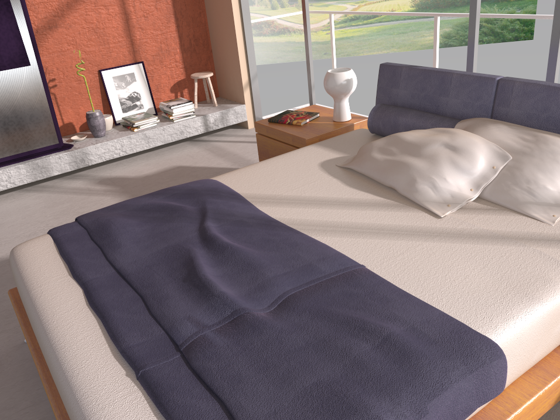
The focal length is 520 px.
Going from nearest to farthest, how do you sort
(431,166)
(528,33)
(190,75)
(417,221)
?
1. (417,221)
2. (431,166)
3. (190,75)
4. (528,33)

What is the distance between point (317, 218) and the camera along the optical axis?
230cm

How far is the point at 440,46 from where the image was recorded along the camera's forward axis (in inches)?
831

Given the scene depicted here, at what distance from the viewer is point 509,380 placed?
162 centimetres

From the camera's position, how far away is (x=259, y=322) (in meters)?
1.60

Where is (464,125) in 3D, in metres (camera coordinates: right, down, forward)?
(0.94, -0.43, 2.66)

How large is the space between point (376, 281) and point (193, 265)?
0.67 m

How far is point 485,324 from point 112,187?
11.9 feet

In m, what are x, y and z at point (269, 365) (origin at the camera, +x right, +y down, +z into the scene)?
(-0.03, 0.44, 1.45)

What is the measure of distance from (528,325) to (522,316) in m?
0.03

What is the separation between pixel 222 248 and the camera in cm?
203

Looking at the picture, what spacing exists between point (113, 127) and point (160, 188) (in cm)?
129

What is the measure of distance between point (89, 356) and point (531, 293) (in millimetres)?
1412

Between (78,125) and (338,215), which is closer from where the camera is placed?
(338,215)

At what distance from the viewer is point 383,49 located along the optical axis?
21.3 metres

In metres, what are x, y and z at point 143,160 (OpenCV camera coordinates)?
(-1.33, -0.48, 5.05)

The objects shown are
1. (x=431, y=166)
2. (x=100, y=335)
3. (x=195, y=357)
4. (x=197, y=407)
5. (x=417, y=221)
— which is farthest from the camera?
(x=431, y=166)

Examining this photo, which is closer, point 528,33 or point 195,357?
point 195,357

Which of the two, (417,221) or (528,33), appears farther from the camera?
(528,33)

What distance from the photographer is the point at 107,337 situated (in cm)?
169

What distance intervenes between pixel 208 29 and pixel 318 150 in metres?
3.15

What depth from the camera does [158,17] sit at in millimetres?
5287

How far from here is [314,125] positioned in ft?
11.8
